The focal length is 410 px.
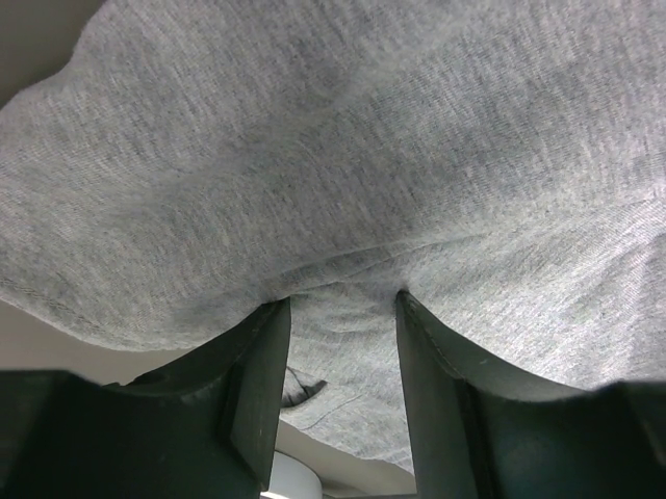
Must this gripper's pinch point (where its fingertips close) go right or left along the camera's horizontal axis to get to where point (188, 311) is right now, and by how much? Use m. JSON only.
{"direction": "left", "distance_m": 0.052}

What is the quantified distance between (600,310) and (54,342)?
24.5cm

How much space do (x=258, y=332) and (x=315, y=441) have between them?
18.4cm

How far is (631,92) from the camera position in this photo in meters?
0.086

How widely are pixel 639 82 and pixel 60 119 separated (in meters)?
0.132

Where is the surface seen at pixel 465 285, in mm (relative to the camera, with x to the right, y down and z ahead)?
(43, 12, 139)

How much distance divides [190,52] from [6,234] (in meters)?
0.083

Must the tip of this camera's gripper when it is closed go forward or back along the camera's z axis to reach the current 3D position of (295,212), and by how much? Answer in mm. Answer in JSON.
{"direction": "back", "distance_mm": 33}

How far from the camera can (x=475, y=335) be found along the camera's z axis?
6.03 inches

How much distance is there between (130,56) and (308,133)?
0.043 metres

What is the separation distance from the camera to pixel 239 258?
0.408ft

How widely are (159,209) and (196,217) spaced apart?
11mm

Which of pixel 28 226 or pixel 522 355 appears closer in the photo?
pixel 28 226

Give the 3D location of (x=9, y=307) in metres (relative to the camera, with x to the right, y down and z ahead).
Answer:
(-0.152, 0.026, 0.186)

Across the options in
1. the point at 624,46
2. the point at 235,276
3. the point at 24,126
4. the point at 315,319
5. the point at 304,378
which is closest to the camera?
the point at 624,46

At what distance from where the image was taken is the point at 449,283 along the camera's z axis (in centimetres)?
13.9

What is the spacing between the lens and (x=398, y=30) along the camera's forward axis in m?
0.081

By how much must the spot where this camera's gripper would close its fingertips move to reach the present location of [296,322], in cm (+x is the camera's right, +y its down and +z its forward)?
(-1.7, 0.9, 1.0)

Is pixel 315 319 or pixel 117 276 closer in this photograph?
pixel 117 276

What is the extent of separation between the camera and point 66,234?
4.82 inches

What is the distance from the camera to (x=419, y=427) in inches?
4.03

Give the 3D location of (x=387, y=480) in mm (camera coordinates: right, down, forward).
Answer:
(37, 172, 301)

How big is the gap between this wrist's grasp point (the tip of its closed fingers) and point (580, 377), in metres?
0.103

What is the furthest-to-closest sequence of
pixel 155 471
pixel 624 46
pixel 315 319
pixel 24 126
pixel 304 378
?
pixel 304 378 > pixel 315 319 > pixel 24 126 > pixel 624 46 > pixel 155 471

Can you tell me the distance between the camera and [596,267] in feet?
0.406

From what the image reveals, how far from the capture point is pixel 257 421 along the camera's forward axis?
97mm
